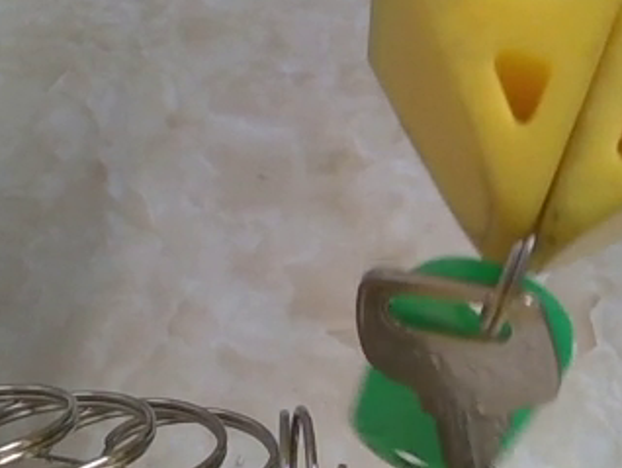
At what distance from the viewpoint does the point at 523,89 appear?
7.3cm

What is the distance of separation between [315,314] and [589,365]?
0.115 m

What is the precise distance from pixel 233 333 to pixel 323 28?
22.5 centimetres

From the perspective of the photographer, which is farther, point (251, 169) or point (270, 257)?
point (251, 169)

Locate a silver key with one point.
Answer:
(462, 402)

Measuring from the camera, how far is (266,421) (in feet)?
0.935

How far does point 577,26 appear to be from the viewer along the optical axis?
0.070 metres

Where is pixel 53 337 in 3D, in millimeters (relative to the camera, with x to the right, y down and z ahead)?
(-101, 41, 298)

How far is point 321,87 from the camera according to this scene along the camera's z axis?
42.4 centimetres

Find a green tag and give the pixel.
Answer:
[398,431]

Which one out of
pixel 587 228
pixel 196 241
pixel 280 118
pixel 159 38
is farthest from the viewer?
pixel 159 38

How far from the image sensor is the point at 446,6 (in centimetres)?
7.2

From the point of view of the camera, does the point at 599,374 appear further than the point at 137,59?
No

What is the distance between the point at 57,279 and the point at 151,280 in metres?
0.039

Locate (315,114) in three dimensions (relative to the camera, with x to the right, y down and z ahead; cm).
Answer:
(0.2, -6.3, 40.7)

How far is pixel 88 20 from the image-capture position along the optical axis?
44.1 cm

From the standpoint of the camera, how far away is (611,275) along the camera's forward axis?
354 mm

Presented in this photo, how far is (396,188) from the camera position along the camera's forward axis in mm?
376
